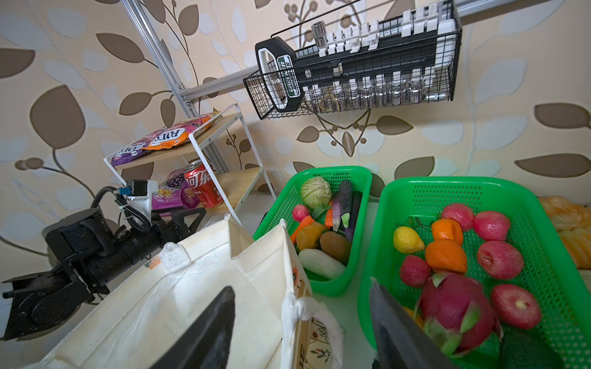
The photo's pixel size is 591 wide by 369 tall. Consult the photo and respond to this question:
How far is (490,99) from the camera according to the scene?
1.337ft

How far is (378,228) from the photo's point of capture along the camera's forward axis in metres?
0.42

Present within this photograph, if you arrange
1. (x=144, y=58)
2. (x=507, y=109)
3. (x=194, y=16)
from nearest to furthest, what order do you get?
(x=507, y=109)
(x=194, y=16)
(x=144, y=58)

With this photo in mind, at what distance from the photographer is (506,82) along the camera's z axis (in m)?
0.38

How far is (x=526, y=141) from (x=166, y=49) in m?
1.02

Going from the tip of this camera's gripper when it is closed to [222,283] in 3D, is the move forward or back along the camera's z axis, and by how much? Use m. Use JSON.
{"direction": "forward", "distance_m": 0.234}

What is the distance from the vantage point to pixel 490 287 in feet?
1.20

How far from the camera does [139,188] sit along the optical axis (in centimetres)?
39.8

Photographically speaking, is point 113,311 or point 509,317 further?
point 509,317

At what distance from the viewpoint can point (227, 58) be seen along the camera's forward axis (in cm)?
61.6

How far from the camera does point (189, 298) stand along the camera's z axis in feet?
1.00

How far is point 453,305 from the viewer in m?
0.28

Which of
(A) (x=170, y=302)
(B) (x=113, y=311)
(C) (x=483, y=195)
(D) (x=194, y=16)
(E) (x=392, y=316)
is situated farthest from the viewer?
(D) (x=194, y=16)

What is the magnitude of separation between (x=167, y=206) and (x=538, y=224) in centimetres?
80.2

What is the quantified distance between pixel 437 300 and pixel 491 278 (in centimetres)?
16.3

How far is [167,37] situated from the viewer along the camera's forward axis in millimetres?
674

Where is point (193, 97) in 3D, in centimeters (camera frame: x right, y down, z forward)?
(-39.4, -27.6, 74.0)

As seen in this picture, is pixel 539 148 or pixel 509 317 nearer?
pixel 509 317

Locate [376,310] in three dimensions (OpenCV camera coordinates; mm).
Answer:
(31, 51, 87)

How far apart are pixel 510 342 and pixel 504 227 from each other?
203 millimetres

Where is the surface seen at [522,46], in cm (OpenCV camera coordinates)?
(37.3, -21.3, 35.1)

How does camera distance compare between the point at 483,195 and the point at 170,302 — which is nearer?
the point at 170,302

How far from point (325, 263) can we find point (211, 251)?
250 millimetres

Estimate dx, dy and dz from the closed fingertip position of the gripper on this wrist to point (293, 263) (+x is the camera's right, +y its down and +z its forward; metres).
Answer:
(-0.010, 0.039, 0.139)

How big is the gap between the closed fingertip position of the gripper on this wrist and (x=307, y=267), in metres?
0.41

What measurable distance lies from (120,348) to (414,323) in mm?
334

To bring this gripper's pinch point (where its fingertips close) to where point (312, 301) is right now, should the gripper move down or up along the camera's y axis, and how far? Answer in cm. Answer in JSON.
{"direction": "down", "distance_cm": 5.8}
